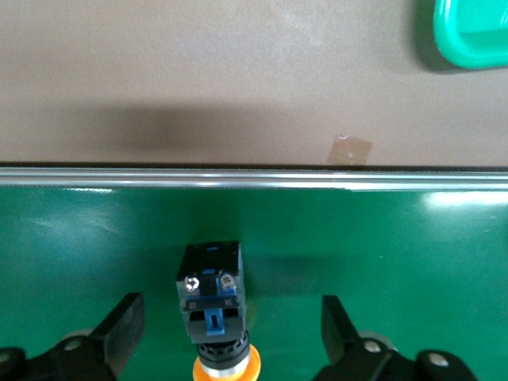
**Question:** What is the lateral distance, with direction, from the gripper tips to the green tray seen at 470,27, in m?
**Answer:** Right by 0.150 meters

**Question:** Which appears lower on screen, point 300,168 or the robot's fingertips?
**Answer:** The robot's fingertips

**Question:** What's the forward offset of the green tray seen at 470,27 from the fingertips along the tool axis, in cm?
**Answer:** 5.1 centimeters

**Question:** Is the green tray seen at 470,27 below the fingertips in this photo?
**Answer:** No

